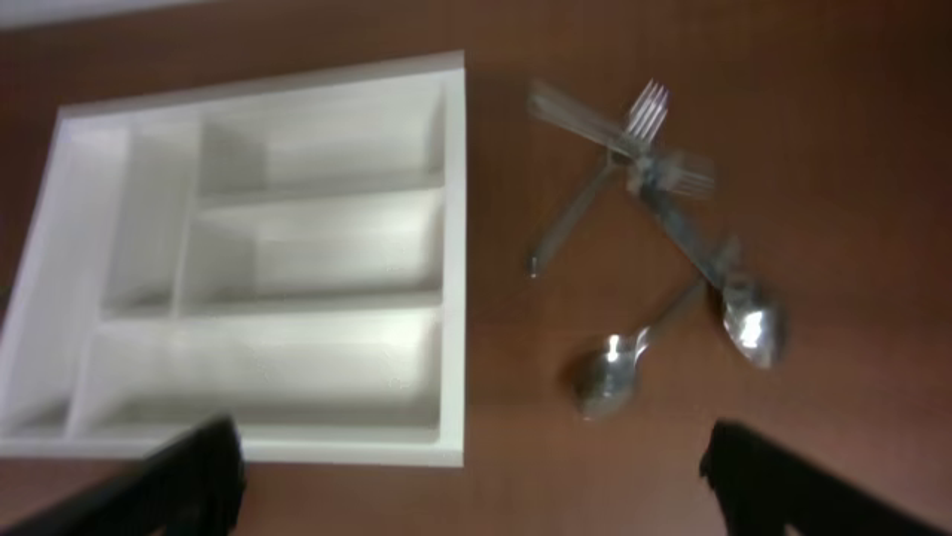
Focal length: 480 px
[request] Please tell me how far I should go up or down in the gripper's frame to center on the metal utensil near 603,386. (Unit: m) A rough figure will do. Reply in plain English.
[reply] In gripper coordinates, the vertical correction needed to align with the metal utensil near 603,386 is 0.17 meters down.
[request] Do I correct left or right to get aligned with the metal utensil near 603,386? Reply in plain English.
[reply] Relative to my fingers, the metal utensil near 603,386 is on my right.
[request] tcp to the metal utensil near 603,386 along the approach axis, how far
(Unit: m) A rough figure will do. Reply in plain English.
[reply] The forward distance from the fingertips along the gripper's axis to the metal utensil near 603,386 is 0.24 meters.
